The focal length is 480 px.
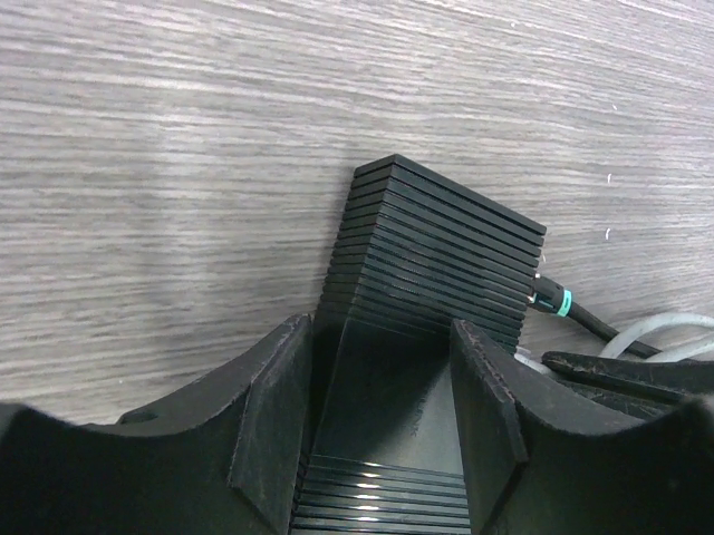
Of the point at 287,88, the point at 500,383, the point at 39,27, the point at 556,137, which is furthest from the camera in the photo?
the point at 556,137

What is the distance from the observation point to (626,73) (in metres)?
0.230

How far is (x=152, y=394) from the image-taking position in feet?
0.452

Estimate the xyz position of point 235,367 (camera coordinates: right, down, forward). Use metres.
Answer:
(-0.025, 0.021, 0.103)

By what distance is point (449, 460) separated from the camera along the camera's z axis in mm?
148

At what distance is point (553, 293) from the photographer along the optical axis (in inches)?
7.13

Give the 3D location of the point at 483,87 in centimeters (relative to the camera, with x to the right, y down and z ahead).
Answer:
(5.1, -7.2, 19.1)

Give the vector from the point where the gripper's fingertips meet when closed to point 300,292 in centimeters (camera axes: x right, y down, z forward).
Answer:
(-2.5, -1.1, 0.7)

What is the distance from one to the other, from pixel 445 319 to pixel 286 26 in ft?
0.349

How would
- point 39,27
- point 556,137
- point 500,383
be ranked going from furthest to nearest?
point 556,137 > point 39,27 > point 500,383

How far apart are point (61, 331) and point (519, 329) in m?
0.135

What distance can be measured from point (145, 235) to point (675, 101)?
0.269 meters

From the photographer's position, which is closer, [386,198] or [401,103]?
[386,198]

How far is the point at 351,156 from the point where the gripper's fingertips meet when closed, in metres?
0.060

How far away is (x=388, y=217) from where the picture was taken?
0.141 meters

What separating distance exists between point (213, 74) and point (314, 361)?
91 millimetres

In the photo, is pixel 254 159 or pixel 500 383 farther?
pixel 254 159

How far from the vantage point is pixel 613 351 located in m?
0.209

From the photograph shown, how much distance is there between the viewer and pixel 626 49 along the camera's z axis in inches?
9.08

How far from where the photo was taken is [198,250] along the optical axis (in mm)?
144

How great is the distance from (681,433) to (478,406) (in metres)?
0.066

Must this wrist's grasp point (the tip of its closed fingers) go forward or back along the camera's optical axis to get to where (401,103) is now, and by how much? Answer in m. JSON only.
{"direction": "forward", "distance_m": 0.025}

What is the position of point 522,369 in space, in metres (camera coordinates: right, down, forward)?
(0.035, 0.021, 0.098)

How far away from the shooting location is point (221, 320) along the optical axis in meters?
0.146

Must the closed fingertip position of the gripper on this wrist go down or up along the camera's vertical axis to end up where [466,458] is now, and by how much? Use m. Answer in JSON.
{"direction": "down", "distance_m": 0.027}

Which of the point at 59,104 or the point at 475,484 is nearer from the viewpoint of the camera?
the point at 475,484

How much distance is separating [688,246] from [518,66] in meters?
0.145
